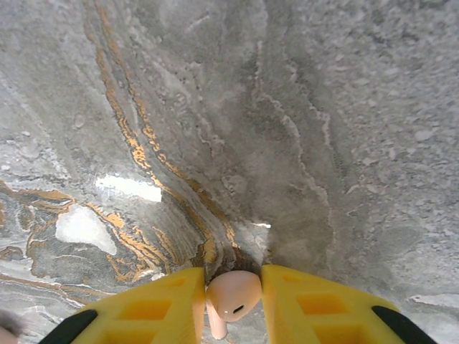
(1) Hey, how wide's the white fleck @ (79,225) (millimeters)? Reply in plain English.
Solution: Edge to edge, the white fleck @ (79,225) spans 17 millimeters.
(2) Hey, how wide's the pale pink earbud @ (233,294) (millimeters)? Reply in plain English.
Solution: Edge to edge, the pale pink earbud @ (233,294) spans 14 millimeters.
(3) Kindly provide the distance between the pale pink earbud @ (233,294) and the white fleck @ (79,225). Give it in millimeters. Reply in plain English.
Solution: The real-world distance between the pale pink earbud @ (233,294) and the white fleck @ (79,225) is approximately 55 millimeters.
